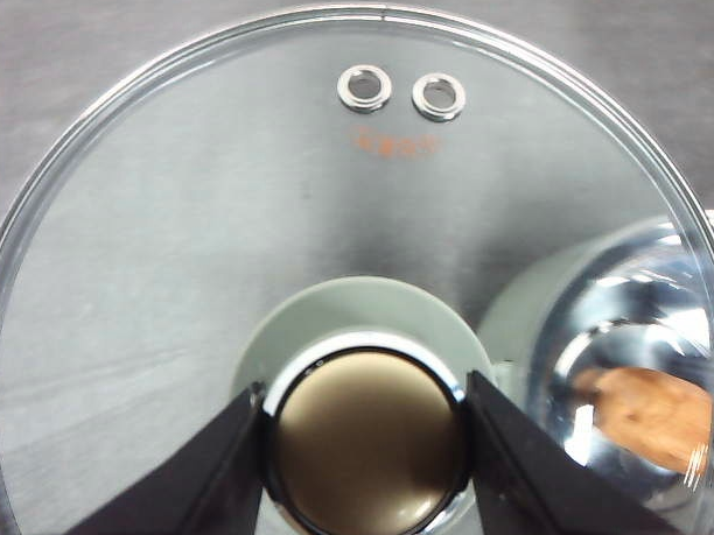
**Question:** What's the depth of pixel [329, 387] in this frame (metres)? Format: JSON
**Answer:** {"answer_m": 0.108}

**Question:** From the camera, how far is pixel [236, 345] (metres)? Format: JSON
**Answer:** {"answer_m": 0.419}

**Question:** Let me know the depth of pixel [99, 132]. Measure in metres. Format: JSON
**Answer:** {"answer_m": 0.182}

